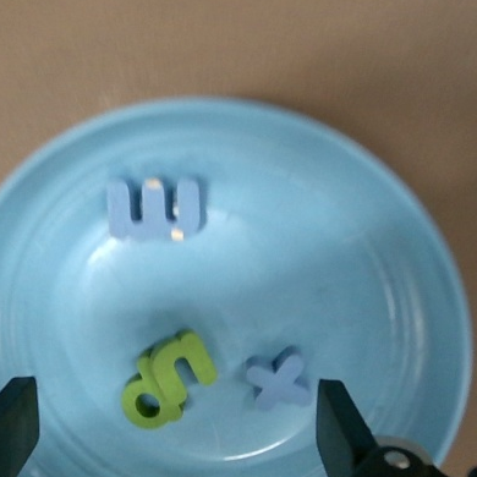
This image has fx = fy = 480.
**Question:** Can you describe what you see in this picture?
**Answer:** A light blue round plate holds a few small letter-shaped pieces, two blue and the rest green, with dark gripper fingers at the bottom edge of the view.

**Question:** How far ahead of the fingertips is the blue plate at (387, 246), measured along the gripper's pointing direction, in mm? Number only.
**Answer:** 21

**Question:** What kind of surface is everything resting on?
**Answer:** Everything is on a plain brown or tan surface.

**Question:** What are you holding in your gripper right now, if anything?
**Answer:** Nothing, it looks empty.

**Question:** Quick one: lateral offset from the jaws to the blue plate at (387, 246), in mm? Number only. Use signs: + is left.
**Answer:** -79

